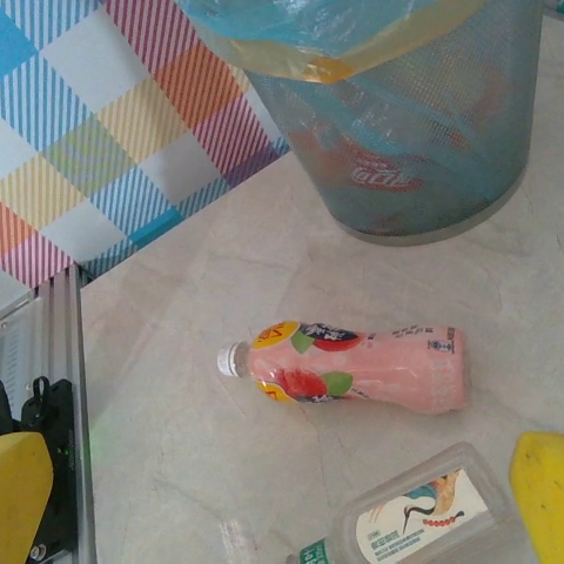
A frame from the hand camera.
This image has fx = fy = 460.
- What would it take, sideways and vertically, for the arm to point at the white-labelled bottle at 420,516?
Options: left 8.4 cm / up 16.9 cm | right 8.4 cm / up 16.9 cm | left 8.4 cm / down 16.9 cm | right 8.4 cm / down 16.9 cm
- right 8.4 cm / down 16.9 cm
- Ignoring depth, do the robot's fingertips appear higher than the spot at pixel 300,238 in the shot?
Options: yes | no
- no
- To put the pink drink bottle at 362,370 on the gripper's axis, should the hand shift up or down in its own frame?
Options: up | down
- down
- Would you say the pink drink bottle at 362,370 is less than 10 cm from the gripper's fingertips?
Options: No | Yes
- No
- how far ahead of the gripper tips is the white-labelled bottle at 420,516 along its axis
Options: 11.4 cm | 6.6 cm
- 11.4 cm
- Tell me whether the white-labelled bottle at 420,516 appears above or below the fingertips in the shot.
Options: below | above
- below
